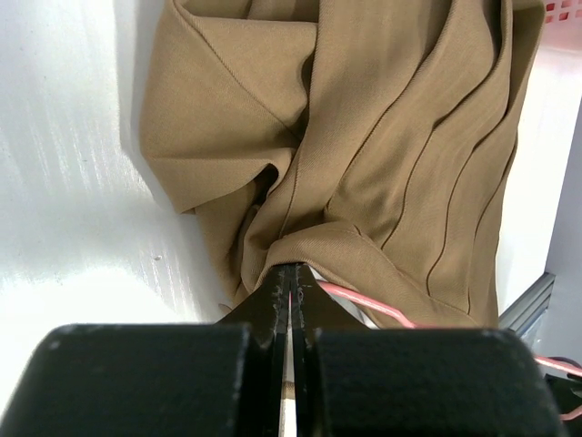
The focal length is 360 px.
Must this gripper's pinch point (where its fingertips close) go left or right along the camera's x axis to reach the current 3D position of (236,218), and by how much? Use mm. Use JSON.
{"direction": "left", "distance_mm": 25}

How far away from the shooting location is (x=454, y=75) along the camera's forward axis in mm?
183

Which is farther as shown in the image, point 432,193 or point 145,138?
point 432,193

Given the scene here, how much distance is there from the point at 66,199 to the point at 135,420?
14.1 cm

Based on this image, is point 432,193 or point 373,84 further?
point 432,193

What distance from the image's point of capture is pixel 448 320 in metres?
0.225

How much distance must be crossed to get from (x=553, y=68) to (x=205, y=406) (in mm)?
571

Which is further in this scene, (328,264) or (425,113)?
(425,113)

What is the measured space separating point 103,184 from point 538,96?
497 mm

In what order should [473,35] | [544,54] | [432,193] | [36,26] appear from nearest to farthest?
[36,26] < [473,35] < [432,193] < [544,54]

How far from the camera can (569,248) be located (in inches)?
26.22

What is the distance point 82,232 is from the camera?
0.151m

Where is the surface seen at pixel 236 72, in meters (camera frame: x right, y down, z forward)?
(-0.022, -0.060, 0.147)

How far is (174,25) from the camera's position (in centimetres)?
13.1

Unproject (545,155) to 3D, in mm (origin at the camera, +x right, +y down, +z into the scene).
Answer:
(365, -90, 502)

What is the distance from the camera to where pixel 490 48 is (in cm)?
18.9

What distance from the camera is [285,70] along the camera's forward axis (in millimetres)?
156

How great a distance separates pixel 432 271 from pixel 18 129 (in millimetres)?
228

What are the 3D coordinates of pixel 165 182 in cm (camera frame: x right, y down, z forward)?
(-5.5, -1.5, 15.4)

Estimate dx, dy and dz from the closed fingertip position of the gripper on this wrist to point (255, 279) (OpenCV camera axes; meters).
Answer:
(-0.014, 0.010, 0.013)

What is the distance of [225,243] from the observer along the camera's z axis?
0.587 ft

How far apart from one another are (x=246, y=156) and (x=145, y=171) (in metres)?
0.048

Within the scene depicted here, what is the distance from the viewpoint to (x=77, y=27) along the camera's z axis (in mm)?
132

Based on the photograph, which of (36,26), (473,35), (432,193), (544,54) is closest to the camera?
(36,26)

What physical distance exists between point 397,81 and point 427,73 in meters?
0.017

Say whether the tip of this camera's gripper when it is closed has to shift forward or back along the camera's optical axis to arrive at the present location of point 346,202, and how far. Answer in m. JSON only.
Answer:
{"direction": "forward", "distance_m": 0.047}

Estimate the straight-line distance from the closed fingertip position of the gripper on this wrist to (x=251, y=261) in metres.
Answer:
0.022
